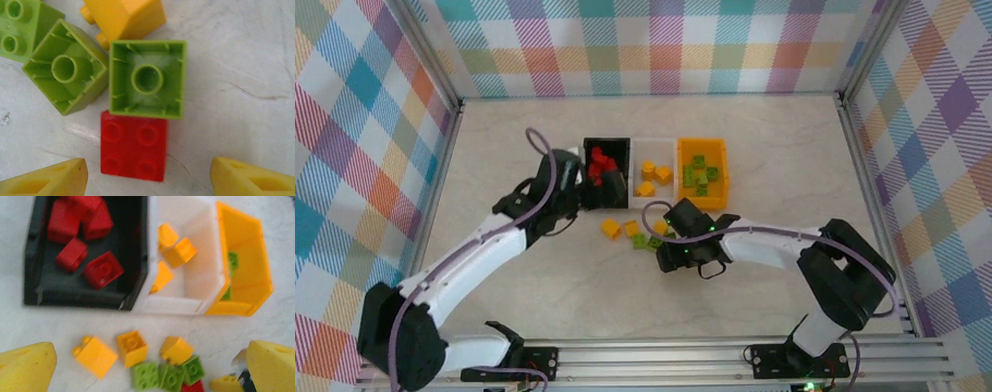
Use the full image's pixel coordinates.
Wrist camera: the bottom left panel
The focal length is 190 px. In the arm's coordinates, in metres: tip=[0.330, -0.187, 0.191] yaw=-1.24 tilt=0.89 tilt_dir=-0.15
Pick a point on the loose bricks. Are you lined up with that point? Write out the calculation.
Loose bricks: at (132, 349)
Going straight down, the gripper lands at: (86, 345)
Offset right in the picture: about 0.061 m
Offset up in the picture: about -0.007 m
Picture right, in the arm's axes = (cos(yaw), sin(yaw)) = (cos(-1.24), sin(-1.24)) = (0.325, -0.946)
Picture up, in the arm's axes = (-sin(yaw), cos(yaw)) = (0.946, 0.325)
Move = offset right * picture right + offset up * picture up = 0.061 * (0.325, -0.946) + (-0.007) * (0.946, 0.325) = (0.013, -0.060) m
Target = tip + move = (0.330, -0.187) + (0.013, -0.060) = (0.343, -0.247) m
Distance to move = sqrt(0.013^2 + (-0.060)^2) = 0.061 m
Lined up (within 0.02 m)? 0.061 >= 0.02, so no
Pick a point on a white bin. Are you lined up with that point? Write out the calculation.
White bin: at (171, 304)
Going straight down, the gripper lands at: (86, 345)
Offset right in the picture: about 0.109 m
Offset up in the picture: about 0.052 m
Picture right, in the arm's axes = (cos(yaw), sin(yaw)) = (cos(-1.24), sin(-1.24)) = (0.325, -0.946)
Picture up, in the arm's axes = (-sin(yaw), cos(yaw)) = (0.946, 0.325)
Move = offset right * picture right + offset up * picture up = 0.109 * (0.325, -0.946) + 0.052 * (0.946, 0.325) = (0.085, -0.086) m
Target = tip + move = (0.330, -0.187) + (0.085, -0.086) = (0.415, -0.273) m
Distance to move = sqrt(0.085^2 + (-0.086)^2) = 0.121 m
Lined up (within 0.02 m)? 0.121 >= 0.02, so no
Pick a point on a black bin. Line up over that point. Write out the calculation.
Black bin: at (33, 260)
Going straight down, the gripper lands at: (86, 345)
Offset right in the picture: about -0.062 m
Offset up in the picture: about 0.073 m
Picture right, in the arm's axes = (cos(yaw), sin(yaw)) = (cos(-1.24), sin(-1.24)) = (0.325, -0.946)
Picture up, in the arm's axes = (-sin(yaw), cos(yaw)) = (0.946, 0.325)
Move = offset right * picture right + offset up * picture up = -0.062 * (0.325, -0.946) + 0.073 * (0.946, 0.325) = (0.049, 0.082) m
Target = tip + move = (0.330, -0.187) + (0.049, 0.082) = (0.379, -0.105) m
Distance to move = sqrt(0.049^2 + 0.082^2) = 0.096 m
Lined up before the move (within 0.02 m)? 0.096 >= 0.02, so no
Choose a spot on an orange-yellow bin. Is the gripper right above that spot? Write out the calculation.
Orange-yellow bin: at (249, 260)
Going straight down, the gripper lands at: (86, 345)
Offset right in the picture: about 0.285 m
Offset up in the picture: about 0.150 m
Picture right, in the arm's axes = (cos(yaw), sin(yaw)) = (cos(-1.24), sin(-1.24)) = (0.325, -0.946)
Picture up, in the arm's axes = (-sin(yaw), cos(yaw)) = (0.946, 0.325)
Move = offset right * picture right + offset up * picture up = 0.285 * (0.325, -0.946) + 0.150 * (0.946, 0.325) = (0.235, -0.221) m
Target = tip + move = (0.330, -0.187) + (0.235, -0.221) = (0.565, -0.408) m
Distance to move = sqrt(0.235^2 + (-0.221)^2) = 0.323 m
Lined up (within 0.02 m)? 0.323 >= 0.02, so no
